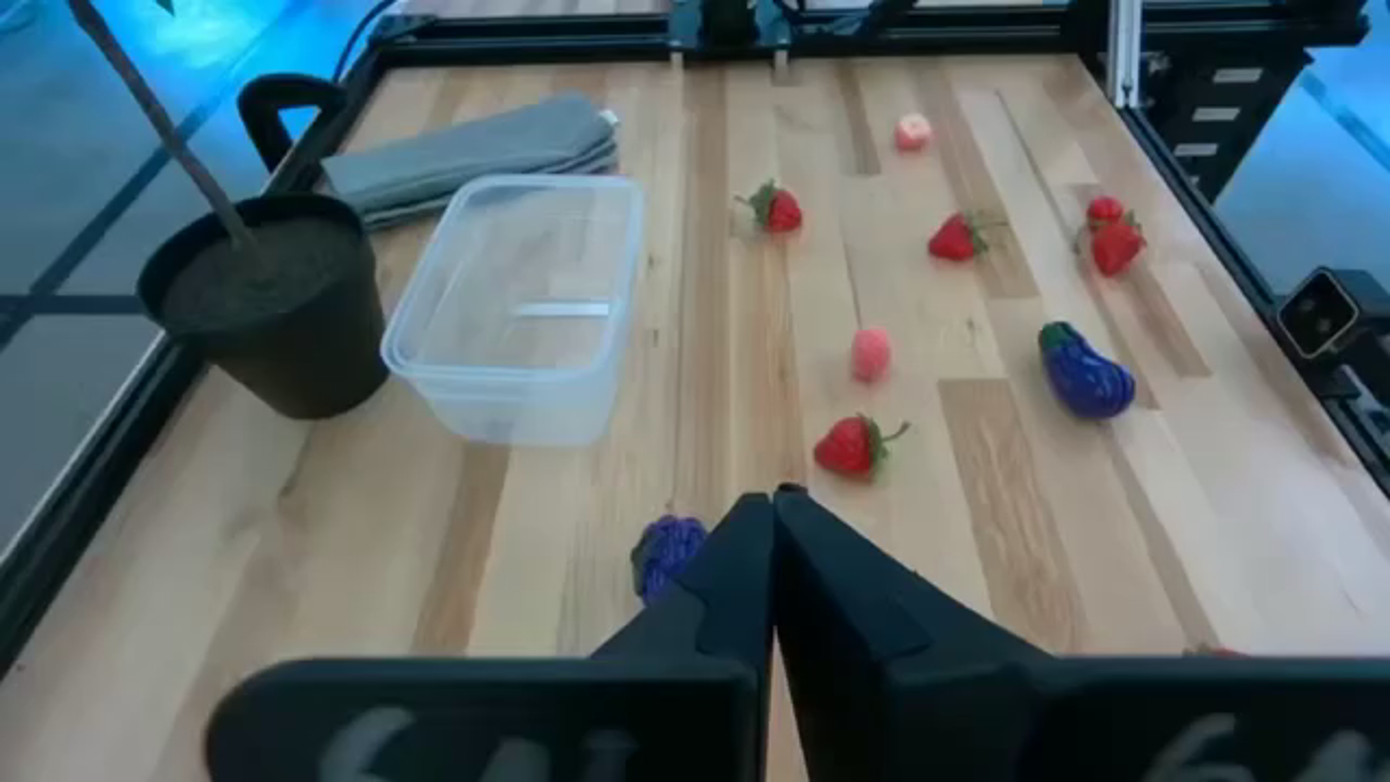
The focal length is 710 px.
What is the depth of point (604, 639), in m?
0.348
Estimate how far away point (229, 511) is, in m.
0.398
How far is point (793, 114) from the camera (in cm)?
65.9
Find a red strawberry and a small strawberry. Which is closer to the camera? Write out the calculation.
Red strawberry: at (852, 448), depth ≈ 38.9 cm
Small strawberry: at (774, 205), depth ≈ 53.5 cm
Depths: 38.9 < 53.5
Answer: red strawberry
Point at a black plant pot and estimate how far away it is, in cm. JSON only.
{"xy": [296, 350], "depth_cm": 38.4}
